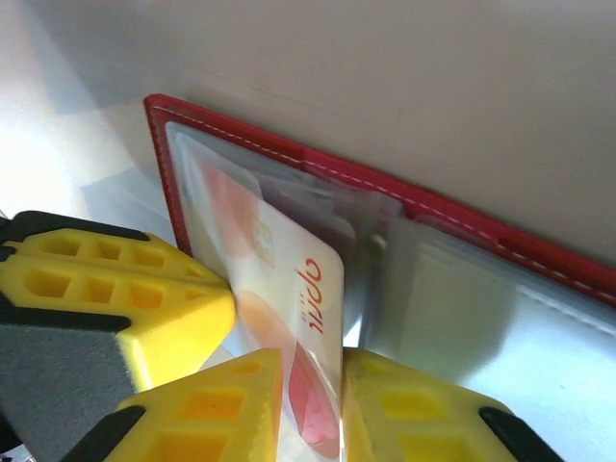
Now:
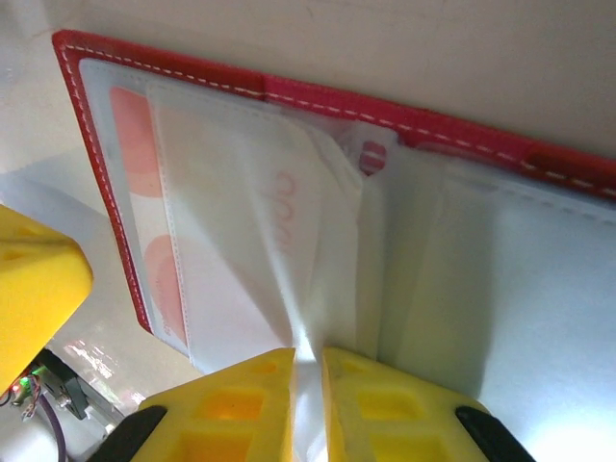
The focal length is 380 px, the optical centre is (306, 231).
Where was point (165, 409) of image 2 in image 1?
on the gripper
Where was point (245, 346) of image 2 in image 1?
hidden
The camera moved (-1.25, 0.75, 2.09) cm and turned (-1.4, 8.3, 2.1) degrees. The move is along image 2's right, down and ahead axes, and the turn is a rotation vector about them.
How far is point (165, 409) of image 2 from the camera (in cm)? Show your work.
In image 1: it moves with the camera, so can't triangulate
Depth: about 6.2 cm
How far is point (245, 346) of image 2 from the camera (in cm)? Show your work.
In image 1: hidden, so can't triangulate
Depth: about 10.7 cm
